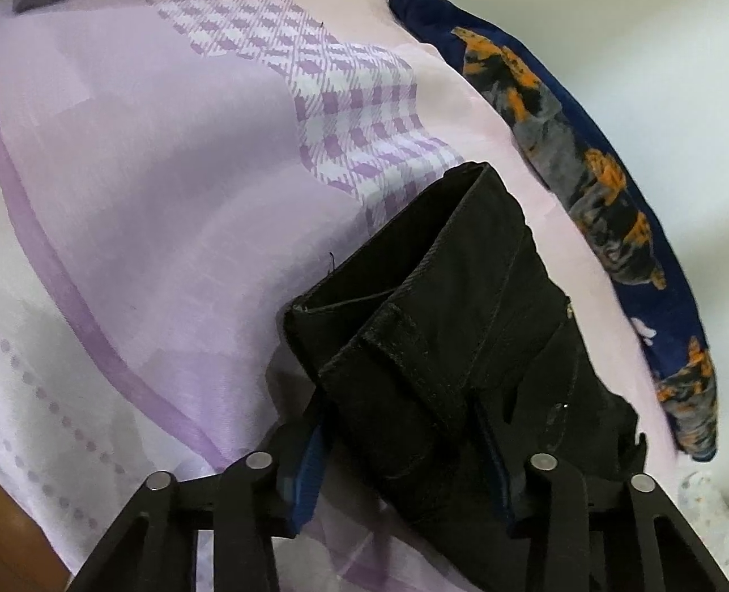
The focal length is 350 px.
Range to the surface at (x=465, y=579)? 4.7 inches, roughly.
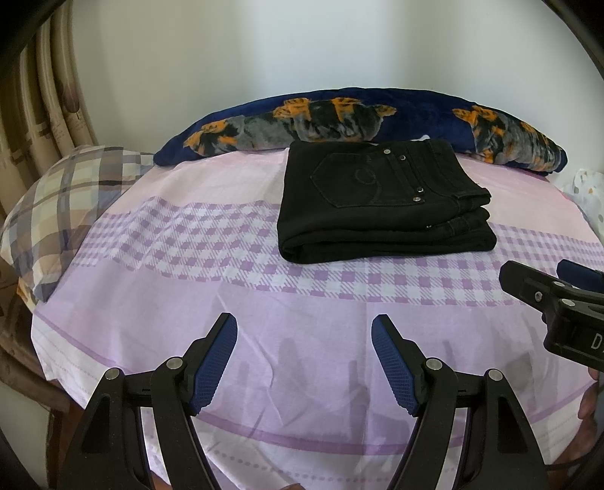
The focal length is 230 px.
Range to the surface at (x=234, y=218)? 11.6 inches, roughly.
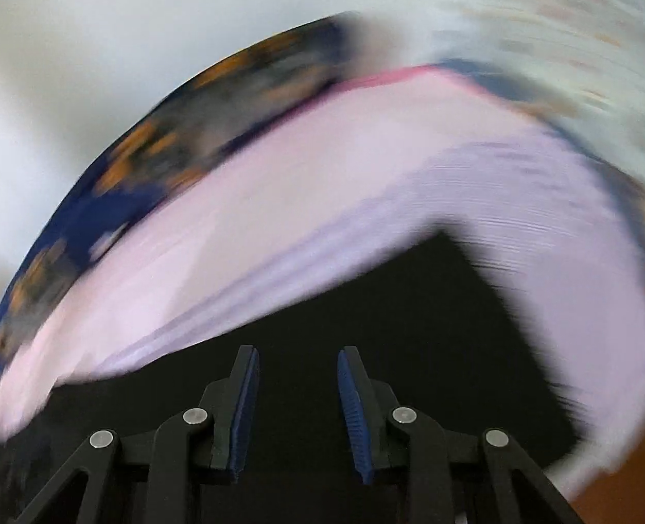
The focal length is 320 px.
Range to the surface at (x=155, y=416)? 9.1 inches, roughly.
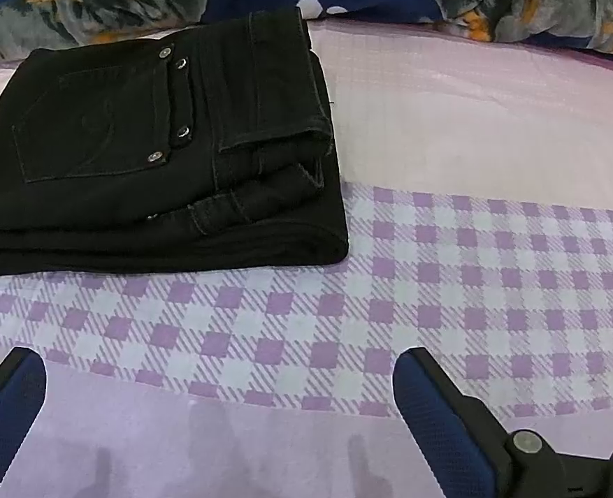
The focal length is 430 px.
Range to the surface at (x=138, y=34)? 15.5 inches, roughly.
